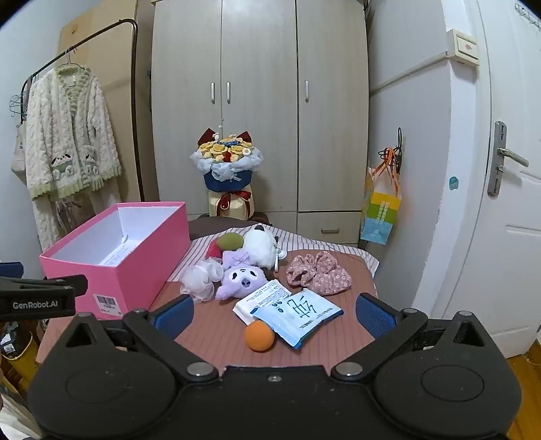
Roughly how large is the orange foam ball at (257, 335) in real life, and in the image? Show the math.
Physical span: about 4.1 cm
Opposite edges: (247, 325), (269, 347)
Apparent span = sqrt((269 - 247)^2 + (347 - 325)^2) = 31 px
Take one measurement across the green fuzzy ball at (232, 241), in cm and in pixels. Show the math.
Physical span: about 5.1 cm
Opposite edges: (216, 241), (243, 241)
Apparent span = 243 - 216 = 27 px
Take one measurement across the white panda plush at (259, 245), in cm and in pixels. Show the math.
Physical span: about 6.4 cm
Opposite edges: (243, 243), (276, 248)
Apparent span = sqrt((276 - 243)^2 + (248 - 243)^2) = 33 px
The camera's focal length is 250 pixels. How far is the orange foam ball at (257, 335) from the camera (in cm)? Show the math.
Distance = focal length * physical span / apparent span = 250 * 4.1 / 31 = 33.1 cm
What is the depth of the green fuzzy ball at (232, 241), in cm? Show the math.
Distance = focal length * physical span / apparent span = 250 * 5.1 / 27 = 47.2 cm
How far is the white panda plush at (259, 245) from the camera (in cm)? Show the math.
Distance = focal length * physical span / apparent span = 250 * 6.4 / 33 = 48.5 cm
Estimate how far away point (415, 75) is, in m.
0.615
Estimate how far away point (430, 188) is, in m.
0.624
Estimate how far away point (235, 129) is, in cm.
107.9
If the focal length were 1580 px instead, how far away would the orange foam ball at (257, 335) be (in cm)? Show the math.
Distance = focal length * physical span / apparent span = 1580 * 4.1 / 31 = 209.0 cm
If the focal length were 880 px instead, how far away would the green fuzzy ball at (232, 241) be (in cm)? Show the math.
Distance = focal length * physical span / apparent span = 880 * 5.1 / 27 = 166.2 cm
